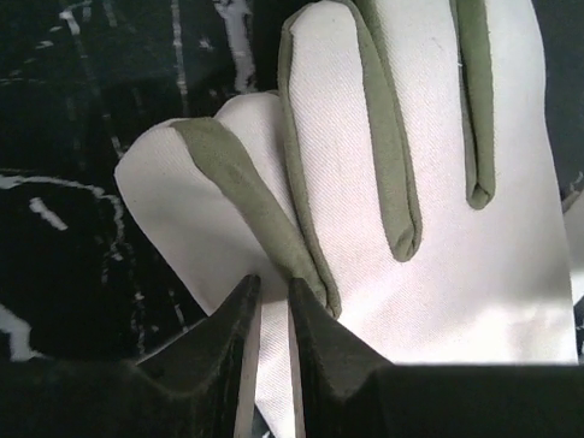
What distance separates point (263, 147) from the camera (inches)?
5.0 inches
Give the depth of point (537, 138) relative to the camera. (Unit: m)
0.160 metres
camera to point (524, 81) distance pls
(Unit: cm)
14.4 centimetres
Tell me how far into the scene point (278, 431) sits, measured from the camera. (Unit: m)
0.161 metres
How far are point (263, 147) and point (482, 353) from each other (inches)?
5.3 inches
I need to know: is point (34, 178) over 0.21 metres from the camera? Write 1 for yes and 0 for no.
0
